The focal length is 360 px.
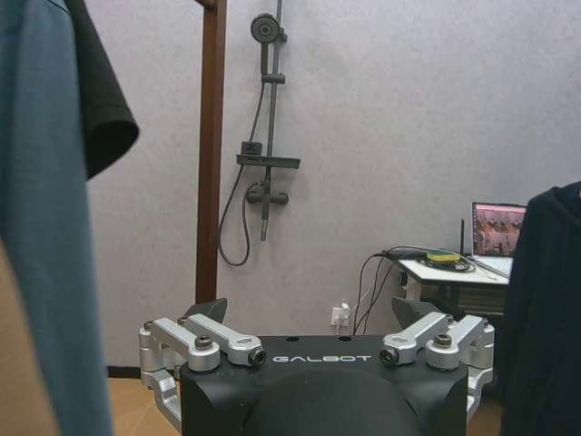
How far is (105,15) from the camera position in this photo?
155.6cm

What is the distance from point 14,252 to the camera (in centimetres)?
24.8

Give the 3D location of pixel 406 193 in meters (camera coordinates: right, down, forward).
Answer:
(0.534, -0.134, 1.665)

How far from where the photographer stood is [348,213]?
1673mm

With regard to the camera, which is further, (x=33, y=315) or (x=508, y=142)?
(x=508, y=142)

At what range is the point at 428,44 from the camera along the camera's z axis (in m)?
1.59

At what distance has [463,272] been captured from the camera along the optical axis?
1272 millimetres

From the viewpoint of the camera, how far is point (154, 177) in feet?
5.39

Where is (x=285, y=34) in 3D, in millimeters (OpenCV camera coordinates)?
(-27, -834, 1575)

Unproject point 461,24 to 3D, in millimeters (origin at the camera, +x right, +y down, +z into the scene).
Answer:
(757, -880, 1576)

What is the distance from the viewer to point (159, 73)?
1.59 metres

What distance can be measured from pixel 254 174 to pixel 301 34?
653 mm

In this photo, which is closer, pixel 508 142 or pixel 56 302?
pixel 56 302

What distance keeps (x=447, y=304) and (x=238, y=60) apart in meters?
1.33

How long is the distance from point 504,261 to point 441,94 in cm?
77.7

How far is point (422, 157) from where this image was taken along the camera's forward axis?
1.65 metres

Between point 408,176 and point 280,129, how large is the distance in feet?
2.06

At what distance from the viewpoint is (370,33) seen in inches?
62.16

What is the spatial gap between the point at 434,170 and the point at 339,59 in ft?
2.17

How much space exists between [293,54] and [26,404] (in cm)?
162.9

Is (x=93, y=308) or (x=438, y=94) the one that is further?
(x=438, y=94)
